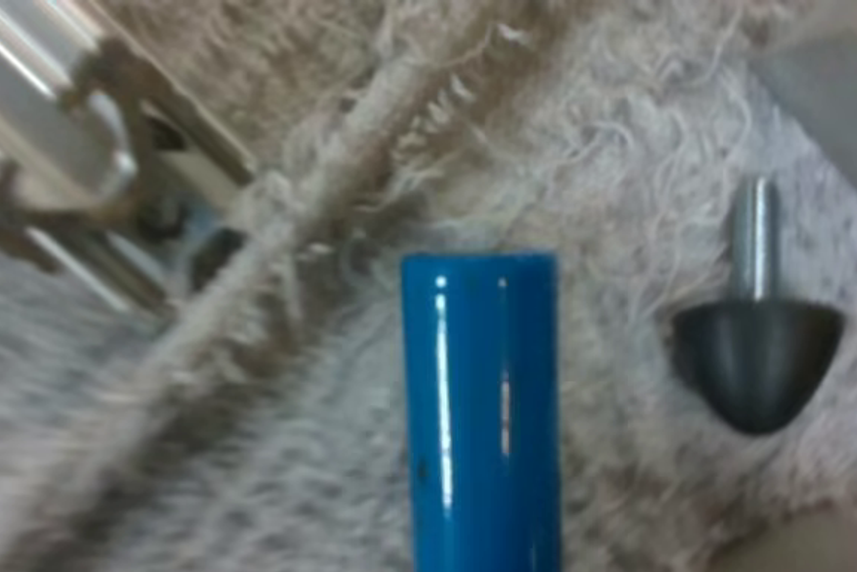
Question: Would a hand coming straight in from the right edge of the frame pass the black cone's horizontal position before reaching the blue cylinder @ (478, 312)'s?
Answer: yes

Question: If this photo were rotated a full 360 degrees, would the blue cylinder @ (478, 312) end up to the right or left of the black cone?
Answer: left

